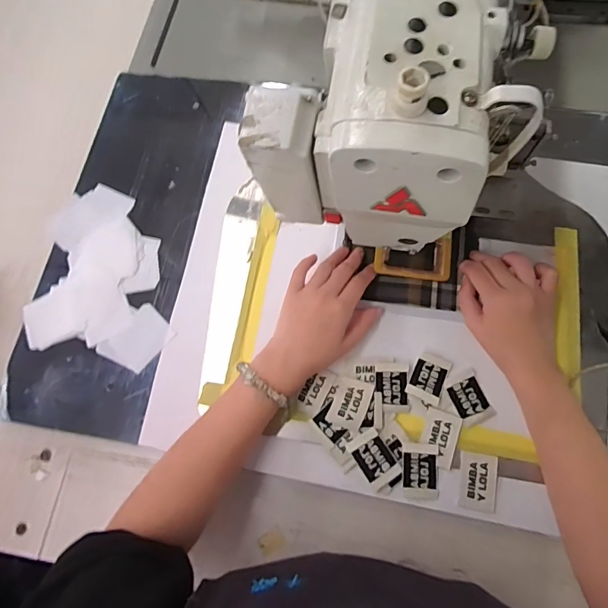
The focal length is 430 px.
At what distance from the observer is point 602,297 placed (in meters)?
0.436

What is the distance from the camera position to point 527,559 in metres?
0.432

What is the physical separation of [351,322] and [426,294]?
91 millimetres

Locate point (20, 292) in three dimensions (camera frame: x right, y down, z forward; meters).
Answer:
(-0.335, -0.021, 0.539)

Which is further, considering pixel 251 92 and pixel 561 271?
pixel 561 271

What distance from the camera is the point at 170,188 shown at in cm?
53.2

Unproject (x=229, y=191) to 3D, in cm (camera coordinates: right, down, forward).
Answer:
(-8.9, -14.3, 51.7)

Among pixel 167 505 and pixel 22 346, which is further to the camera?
pixel 22 346

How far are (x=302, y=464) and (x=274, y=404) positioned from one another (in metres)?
0.081

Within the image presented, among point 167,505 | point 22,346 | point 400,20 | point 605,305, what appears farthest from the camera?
point 22,346

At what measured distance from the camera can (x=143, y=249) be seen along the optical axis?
517mm

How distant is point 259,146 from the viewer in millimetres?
251

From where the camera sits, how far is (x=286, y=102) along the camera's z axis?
25.2 centimetres

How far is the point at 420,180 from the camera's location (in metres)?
0.248

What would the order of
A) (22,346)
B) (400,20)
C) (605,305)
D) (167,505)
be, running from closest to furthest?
(400,20), (167,505), (605,305), (22,346)

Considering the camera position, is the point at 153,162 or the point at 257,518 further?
the point at 153,162

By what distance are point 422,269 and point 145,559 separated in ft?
1.152

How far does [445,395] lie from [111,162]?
49.2 cm

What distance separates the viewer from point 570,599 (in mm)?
417

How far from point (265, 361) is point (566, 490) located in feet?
0.943

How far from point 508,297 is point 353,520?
10.56 inches

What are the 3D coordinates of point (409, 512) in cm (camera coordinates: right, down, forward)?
(10.9, 20.2, 45.7)

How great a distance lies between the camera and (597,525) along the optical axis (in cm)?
36.1
